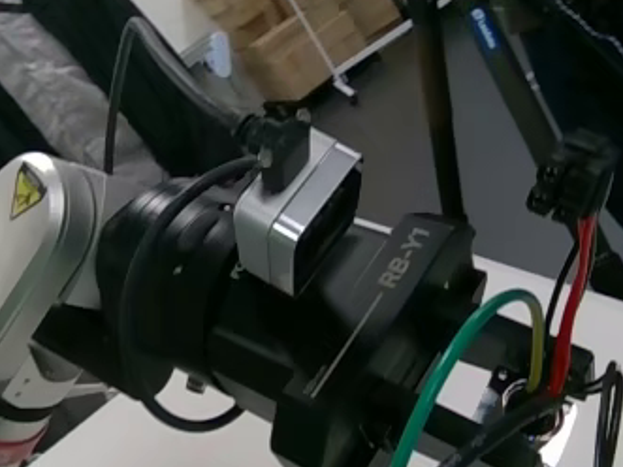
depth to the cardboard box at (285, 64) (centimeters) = 466.5
